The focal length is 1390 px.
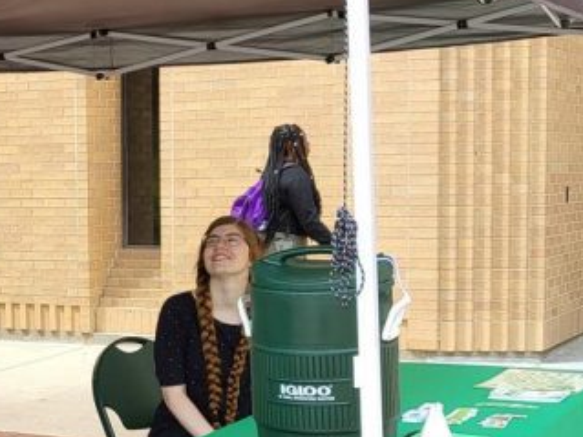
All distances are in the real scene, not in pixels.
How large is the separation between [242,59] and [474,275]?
3934 millimetres

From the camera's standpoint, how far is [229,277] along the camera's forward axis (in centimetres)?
459

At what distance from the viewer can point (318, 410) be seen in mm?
3170

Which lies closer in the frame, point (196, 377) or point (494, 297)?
point (196, 377)

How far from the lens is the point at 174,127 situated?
1083 centimetres

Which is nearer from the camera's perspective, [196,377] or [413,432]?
[413,432]

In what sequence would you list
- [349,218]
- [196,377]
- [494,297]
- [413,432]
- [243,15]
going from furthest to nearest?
1. [494,297]
2. [243,15]
3. [196,377]
4. [413,432]
5. [349,218]

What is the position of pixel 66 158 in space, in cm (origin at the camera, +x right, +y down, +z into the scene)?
(-184, -50, 1137)

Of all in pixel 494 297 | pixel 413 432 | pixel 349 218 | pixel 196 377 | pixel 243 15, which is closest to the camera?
pixel 349 218

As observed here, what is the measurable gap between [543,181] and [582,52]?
1630 mm

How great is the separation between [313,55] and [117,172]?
5414mm

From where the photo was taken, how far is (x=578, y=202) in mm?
11272

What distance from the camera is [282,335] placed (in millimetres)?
3170

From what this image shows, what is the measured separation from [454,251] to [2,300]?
3.96 meters

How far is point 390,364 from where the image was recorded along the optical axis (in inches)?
130

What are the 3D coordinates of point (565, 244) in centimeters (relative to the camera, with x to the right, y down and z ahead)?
(202, 21, 1088)

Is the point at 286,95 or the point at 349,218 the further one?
the point at 286,95

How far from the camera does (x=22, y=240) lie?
11.5 metres

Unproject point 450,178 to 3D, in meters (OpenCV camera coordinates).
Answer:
(1.09, -0.27, 10.08)

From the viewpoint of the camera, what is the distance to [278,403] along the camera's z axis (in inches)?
127

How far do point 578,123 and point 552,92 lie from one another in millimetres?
927

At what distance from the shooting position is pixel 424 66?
1001 centimetres

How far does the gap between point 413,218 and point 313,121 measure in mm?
1029
